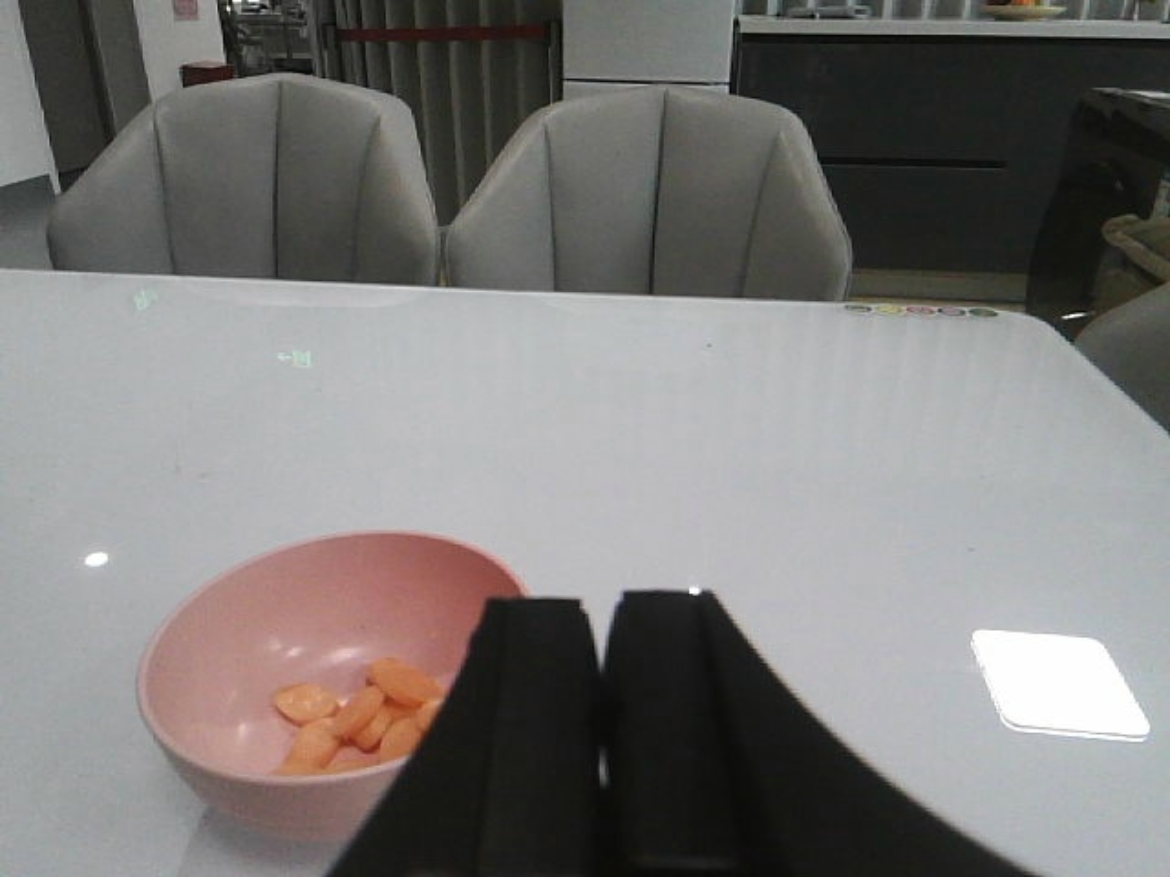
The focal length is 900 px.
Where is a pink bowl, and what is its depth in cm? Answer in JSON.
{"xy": [311, 611], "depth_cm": 37.5}
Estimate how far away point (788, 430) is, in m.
0.61
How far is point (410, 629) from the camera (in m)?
0.38
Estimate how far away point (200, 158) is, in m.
1.17
